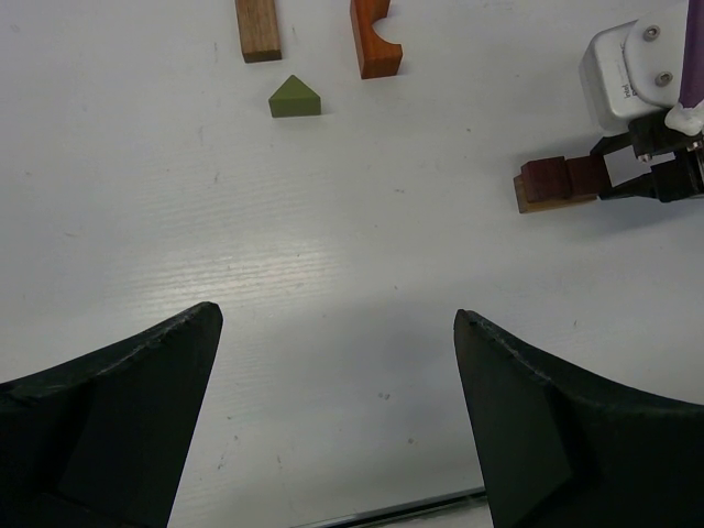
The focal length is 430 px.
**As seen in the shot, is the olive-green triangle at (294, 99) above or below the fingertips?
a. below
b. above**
b.

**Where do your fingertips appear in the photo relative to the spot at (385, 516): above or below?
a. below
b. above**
b.

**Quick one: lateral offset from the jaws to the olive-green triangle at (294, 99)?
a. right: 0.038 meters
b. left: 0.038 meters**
b.

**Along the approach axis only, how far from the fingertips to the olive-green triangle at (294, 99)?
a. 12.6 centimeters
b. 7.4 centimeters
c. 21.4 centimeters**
c.

